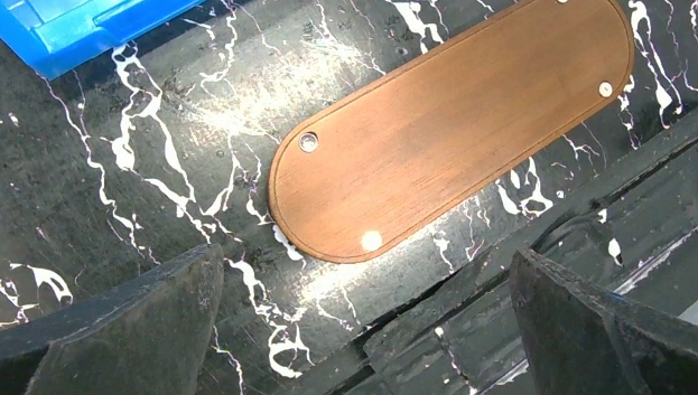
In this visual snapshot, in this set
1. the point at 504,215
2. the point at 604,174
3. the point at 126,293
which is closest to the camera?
the point at 126,293

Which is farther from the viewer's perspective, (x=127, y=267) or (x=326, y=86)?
(x=326, y=86)

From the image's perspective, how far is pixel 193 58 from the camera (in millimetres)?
321

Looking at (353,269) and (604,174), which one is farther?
(604,174)

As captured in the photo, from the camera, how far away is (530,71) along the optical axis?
1.134 ft

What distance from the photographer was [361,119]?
0.32m

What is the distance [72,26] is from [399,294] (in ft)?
0.84

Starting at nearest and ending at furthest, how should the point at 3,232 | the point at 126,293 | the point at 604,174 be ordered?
the point at 126,293 → the point at 3,232 → the point at 604,174

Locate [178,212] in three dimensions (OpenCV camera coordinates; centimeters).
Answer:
(-10.9, 0.9, 31.7)

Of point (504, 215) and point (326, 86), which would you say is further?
point (504, 215)

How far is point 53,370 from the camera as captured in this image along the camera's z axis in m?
0.07

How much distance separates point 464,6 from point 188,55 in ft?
0.67

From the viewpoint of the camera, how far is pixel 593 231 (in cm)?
39.0

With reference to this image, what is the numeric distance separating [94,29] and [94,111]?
0.07 m

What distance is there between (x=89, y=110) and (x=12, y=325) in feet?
0.45

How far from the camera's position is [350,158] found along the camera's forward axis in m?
0.32

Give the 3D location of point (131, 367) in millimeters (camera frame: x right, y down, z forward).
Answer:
(-42, 33, 96)

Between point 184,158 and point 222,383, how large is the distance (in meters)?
0.15

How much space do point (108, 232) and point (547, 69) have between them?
320 mm

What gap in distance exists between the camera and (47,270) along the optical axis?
0.30 m

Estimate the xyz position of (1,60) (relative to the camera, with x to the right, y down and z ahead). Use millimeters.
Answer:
(-207, -82, 297)

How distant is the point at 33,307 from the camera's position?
0.977 feet

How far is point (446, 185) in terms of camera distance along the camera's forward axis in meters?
0.33
